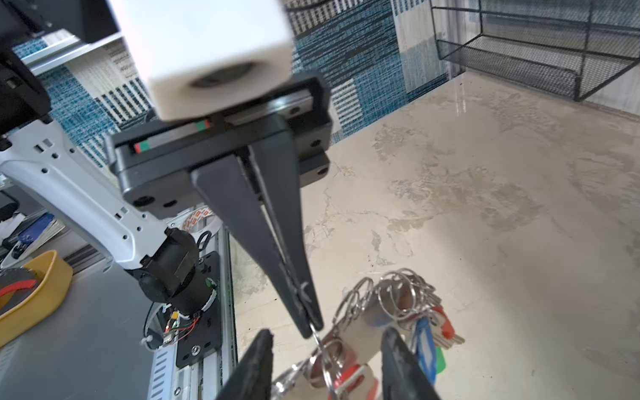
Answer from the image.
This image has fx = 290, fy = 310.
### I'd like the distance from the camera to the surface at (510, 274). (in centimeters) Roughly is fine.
36

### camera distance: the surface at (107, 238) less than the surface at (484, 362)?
no

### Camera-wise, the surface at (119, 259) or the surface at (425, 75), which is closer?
surface at (119, 259)

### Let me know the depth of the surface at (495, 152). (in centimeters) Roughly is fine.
51

